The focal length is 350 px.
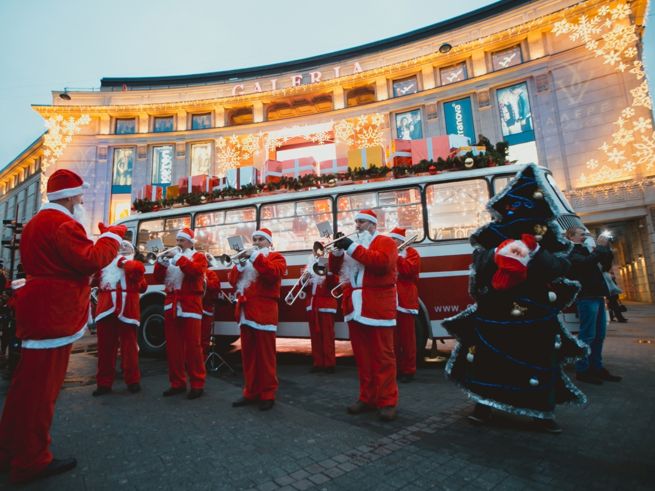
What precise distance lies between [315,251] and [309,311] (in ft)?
9.18

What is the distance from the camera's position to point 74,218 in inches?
115

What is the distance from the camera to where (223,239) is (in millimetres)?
7383

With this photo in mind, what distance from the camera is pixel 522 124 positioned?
18.9 m

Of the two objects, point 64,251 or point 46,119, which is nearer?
point 64,251

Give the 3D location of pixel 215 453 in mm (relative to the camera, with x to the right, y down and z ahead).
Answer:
(-905, 1666, 2781)

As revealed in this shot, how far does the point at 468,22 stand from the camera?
2125 cm

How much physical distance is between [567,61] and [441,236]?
18.4 meters

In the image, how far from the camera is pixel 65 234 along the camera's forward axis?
8.60ft

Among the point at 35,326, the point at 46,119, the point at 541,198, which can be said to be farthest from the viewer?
the point at 46,119

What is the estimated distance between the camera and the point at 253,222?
7189mm

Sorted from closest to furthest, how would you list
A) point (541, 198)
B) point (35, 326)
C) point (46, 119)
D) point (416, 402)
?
point (35, 326)
point (541, 198)
point (416, 402)
point (46, 119)

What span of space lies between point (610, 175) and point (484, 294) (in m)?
18.3

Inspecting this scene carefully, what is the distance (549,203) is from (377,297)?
5.91 ft

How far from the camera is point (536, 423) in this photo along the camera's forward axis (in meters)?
3.22

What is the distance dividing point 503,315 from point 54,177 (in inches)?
164

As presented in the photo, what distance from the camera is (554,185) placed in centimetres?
562

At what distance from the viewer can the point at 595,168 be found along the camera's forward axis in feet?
56.0

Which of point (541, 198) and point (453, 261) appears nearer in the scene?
point (541, 198)

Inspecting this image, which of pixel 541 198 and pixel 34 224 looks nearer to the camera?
pixel 34 224

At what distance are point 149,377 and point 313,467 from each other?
418 cm

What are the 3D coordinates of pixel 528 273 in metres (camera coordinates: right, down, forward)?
(1.74, 0.24, 3.11)

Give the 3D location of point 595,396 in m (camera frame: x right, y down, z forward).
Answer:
(3.12, 1.75, 4.20)
